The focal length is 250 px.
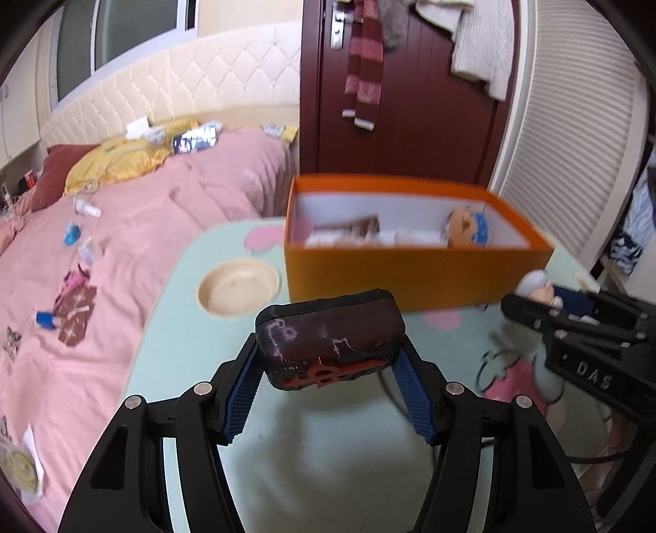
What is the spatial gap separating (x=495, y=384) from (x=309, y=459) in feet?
0.452

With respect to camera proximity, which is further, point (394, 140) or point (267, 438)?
point (394, 140)

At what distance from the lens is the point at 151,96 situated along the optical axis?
65.4cm

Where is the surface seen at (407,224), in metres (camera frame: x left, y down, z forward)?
(-0.095, -0.059, 0.279)

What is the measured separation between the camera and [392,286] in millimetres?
167

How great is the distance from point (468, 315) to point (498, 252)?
2.52 inches

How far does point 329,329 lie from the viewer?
3.61 inches

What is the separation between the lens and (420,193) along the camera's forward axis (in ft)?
0.834

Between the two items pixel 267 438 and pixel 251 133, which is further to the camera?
pixel 251 133

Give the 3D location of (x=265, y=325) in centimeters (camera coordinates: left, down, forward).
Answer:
(2.3, 1.9, 9.3)

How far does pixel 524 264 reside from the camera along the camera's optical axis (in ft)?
0.553

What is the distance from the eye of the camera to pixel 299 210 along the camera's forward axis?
247 mm

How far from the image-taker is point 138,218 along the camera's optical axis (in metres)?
0.391

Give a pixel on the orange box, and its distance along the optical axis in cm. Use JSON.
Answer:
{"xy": [409, 274], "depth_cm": 15.9}

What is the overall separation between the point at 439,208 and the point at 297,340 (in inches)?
9.83

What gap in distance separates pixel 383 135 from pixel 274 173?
0.472 metres

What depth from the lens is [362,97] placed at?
0.641 m

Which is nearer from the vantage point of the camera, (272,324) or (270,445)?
(272,324)

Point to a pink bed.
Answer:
(103,266)
